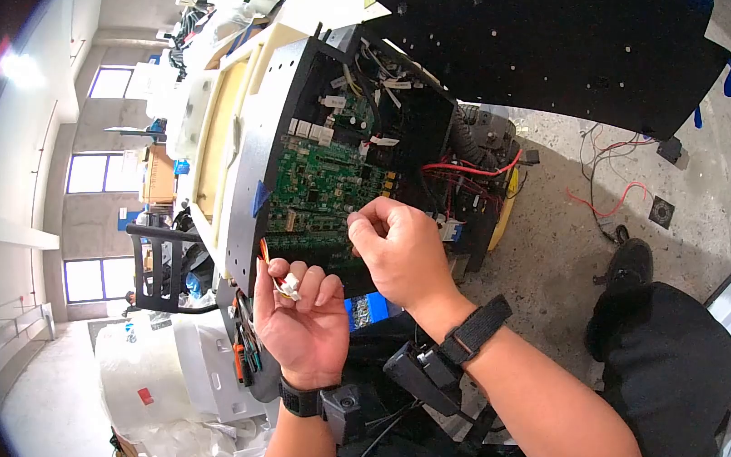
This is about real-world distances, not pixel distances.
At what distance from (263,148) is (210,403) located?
3.272ft

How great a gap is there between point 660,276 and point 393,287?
63.2 centimetres

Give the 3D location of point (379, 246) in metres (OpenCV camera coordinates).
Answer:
(0.011, 0.014, 0.217)

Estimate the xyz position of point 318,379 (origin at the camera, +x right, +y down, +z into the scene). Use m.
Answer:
(-0.046, 0.135, 0.227)

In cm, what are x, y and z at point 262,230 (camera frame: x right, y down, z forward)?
(-10.0, 0.1, 26.1)

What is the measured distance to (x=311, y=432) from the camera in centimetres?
22.4

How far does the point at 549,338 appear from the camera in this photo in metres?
0.543

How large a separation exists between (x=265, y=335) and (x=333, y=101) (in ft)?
0.900

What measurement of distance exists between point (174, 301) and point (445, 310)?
90.5cm

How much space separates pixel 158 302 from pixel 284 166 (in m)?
0.795

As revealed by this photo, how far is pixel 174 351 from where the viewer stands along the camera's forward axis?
78.4 centimetres

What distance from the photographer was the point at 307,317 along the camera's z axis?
0.835ft

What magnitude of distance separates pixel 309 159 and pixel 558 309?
632 mm

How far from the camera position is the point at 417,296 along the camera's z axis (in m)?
0.208

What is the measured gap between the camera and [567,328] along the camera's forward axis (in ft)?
1.685

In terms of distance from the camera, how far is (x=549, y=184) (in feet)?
1.874

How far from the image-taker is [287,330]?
22.3 cm

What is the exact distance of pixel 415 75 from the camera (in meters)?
0.343
